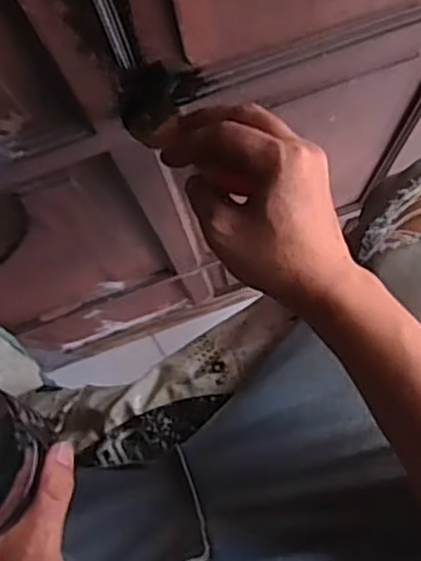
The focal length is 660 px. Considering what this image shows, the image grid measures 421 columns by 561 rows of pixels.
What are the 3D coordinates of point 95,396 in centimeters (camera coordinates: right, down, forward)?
(-9.4, 9.8, 56.5)

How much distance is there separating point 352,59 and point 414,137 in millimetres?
227

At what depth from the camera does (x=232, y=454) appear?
422 mm

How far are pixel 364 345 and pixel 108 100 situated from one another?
9.75 inches

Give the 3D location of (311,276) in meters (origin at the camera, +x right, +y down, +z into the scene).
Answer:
(0.054, -0.001, 0.346)

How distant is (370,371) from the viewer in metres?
0.338

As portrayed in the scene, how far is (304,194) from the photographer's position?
34.8 cm

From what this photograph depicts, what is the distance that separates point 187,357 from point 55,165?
0.587ft

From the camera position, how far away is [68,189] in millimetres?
595

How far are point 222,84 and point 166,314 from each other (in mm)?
853

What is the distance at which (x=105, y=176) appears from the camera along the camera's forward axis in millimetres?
598

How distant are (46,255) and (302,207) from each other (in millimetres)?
457

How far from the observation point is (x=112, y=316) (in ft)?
4.160

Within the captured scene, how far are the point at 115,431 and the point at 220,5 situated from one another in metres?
0.306

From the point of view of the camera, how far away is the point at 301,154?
35.3 cm

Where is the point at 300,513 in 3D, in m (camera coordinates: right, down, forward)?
(0.055, 0.143, 0.391)

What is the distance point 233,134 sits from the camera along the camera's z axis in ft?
1.199

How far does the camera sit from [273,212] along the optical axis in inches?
13.60
